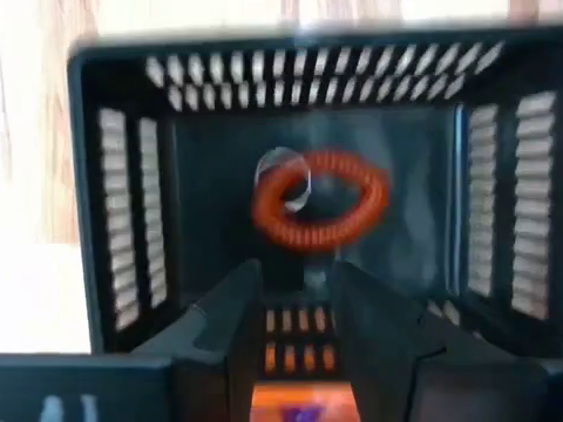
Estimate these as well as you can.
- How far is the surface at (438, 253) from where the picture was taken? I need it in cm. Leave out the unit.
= 19.6
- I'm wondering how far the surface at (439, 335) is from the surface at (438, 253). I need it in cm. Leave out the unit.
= 14.1
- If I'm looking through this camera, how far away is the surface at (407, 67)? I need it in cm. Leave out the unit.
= 14.8
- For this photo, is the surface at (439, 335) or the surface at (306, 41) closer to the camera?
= surface at (439, 335)
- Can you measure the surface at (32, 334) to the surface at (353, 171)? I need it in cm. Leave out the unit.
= 19.5
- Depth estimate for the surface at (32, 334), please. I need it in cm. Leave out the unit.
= 20.2
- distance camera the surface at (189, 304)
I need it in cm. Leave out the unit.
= 20.0
